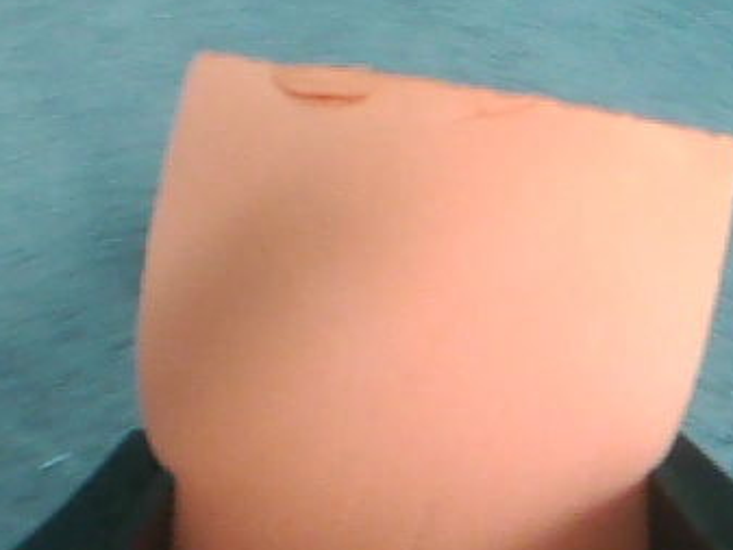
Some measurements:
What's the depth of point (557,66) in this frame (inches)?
12.8
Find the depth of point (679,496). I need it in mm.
97
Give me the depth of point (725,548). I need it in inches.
3.5
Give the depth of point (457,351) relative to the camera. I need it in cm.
10.4
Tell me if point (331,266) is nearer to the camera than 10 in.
yes
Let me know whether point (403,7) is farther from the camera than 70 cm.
no
